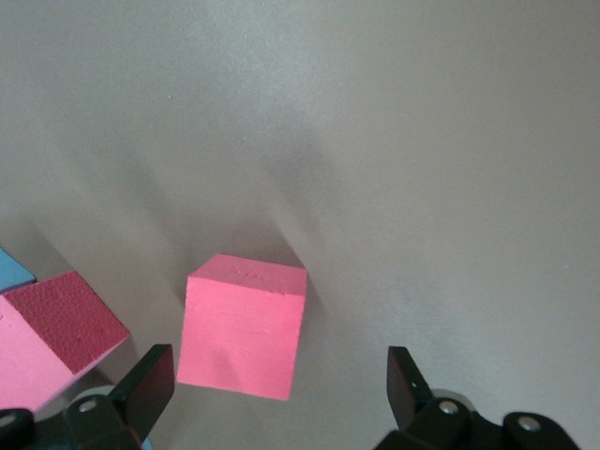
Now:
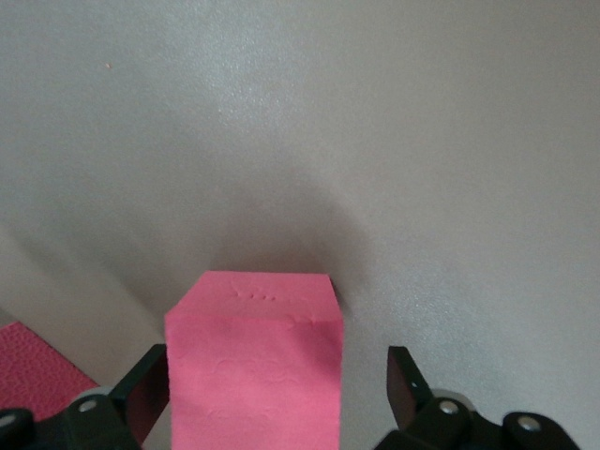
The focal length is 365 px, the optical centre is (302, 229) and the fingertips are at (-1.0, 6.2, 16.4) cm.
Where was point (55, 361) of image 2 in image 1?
[97, 303]
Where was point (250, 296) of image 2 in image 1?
[246, 274]
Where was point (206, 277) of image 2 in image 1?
[217, 257]
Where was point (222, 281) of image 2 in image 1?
[228, 262]
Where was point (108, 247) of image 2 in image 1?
[148, 226]
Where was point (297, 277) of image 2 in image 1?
[283, 268]
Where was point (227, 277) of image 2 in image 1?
[232, 259]
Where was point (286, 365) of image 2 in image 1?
[262, 321]
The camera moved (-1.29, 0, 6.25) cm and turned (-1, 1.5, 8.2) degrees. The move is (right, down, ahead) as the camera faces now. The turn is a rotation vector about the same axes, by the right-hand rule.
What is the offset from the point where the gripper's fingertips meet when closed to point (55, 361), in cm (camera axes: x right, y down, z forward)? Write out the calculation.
Match in image 1: (97, 303)
Lens distortion: small
With the camera's turn undone = (97, 303) rotated by (1, -1.5, -8.2) degrees = (98, 327)
Shift in x = 98 - 55 = 43 px
Pixels from centre = 98 - 302 = -204 px
Depth = (focal length * move right - pixels from centre * move ahead) / shift = (365 * (-1.29) - (-204) * 6.25) / 43 = (-470.85 - (-1275)) / 43 = 804.15 / 43 = 18.7 cm
Right of the camera ≈ -12.8 cm
Down from the camera ≈ 6.9 cm
Offset = (right, down, depth) - fingertips = (-12.8, 6.9, 18.7) - (-1.0, 6.2, 16.4) = (-11.8, 0.7, 2.3) cm
Between the fingers? no
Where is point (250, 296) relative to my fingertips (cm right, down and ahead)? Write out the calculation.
Match in image 1: (246, 274)
Lens distortion: small
With the camera's turn undone = (246, 274) rotated by (1, -1.5, -8.2) degrees = (243, 276)
Shift in y = 276 - 296 = -20 px
Pixels from centre = 276 - 229 = 47 px
Depth = (focal length * move down - pixels from centre * move ahead) / shift = (365 * 0 - 47 * 6.25) / (-20) = (0 - 293.75) / (-20) = -293.75 / (-20) = 14.7 cm
Right of the camera = (x - centre x) * depth / focal length = (250 - 302) * 14.7 / 365 = -2.1 cm
Down from the camera = (y - centre y) * depth / focal length = (296 - 229) * 14.7 / 365 = 2.7 cm
Offset = (right, down, depth) - fingertips = (-2.1, 2.7, 14.7) - (-1.0, 6.2, 16.4) = (-1.1, -3.5, -1.7) cm
Between the fingers? no
